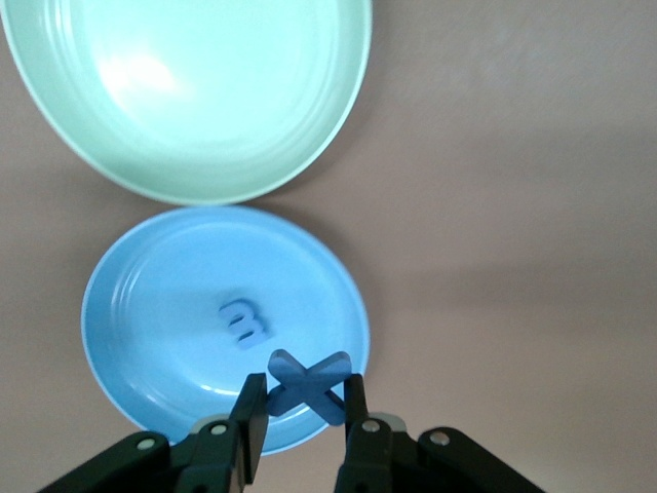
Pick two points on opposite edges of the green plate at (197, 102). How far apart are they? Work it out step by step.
Actual span ≈ 18.7 cm
Edges: (36, 102), (353, 102)
Apparent span = 353 - 36 = 317 px
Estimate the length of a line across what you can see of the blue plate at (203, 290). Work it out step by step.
Actual span ≈ 19.6 cm
Edges: (87, 358), (340, 264)
Apparent span = √((340 - 87)² + (358 - 264)²) = 270 px
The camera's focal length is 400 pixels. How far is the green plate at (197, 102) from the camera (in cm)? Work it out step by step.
Depth = focal length · actual span / apparent span = 400 · 18.7 / 317 = 23.6 cm
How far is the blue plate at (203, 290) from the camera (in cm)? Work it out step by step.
Depth = focal length · actual span / apparent span = 400 · 19.6 / 270 = 29.0 cm
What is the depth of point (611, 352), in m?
0.314
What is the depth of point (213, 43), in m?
0.243
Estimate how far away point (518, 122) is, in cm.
26.2
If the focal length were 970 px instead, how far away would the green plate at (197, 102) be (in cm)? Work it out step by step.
Depth = focal length · actual span / apparent span = 970 · 18.7 / 317 = 57.2 cm
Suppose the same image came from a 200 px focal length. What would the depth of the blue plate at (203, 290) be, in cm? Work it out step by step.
Depth = focal length · actual span / apparent span = 200 · 19.6 / 270 = 14.5 cm
